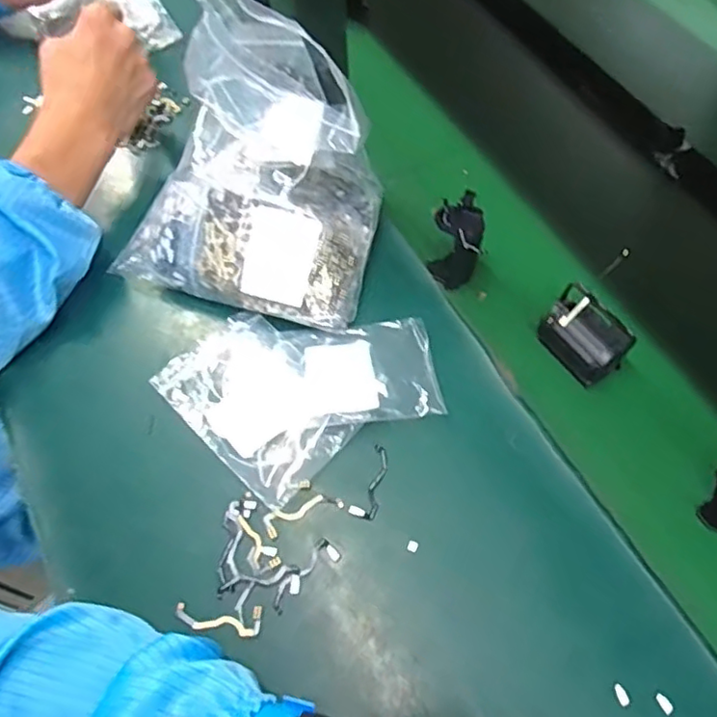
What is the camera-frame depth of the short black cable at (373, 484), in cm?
43.0
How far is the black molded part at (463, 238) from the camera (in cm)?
51.3
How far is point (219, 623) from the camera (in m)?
0.379
